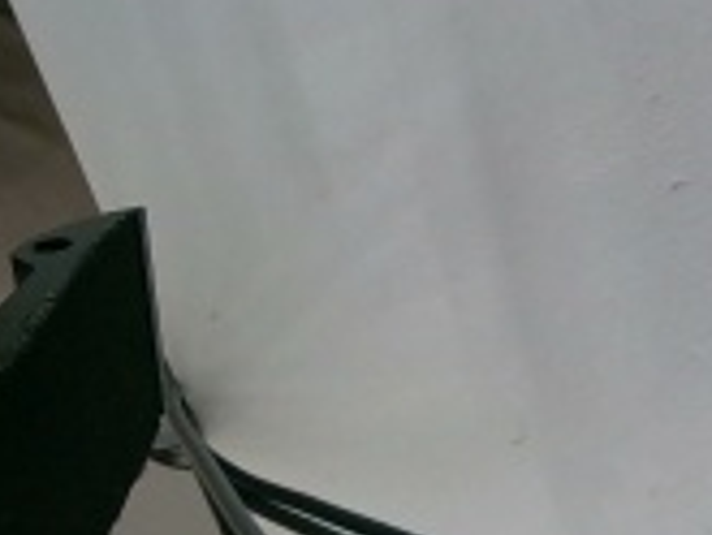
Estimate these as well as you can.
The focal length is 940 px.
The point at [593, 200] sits 28.6 cm from the camera.
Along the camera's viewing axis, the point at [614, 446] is 31.3 cm out.
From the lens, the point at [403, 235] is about 28.9 cm away.
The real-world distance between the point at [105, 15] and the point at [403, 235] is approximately 10.7 cm.
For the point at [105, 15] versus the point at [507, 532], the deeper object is the point at [507, 532].
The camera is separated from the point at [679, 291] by 29.5 cm.
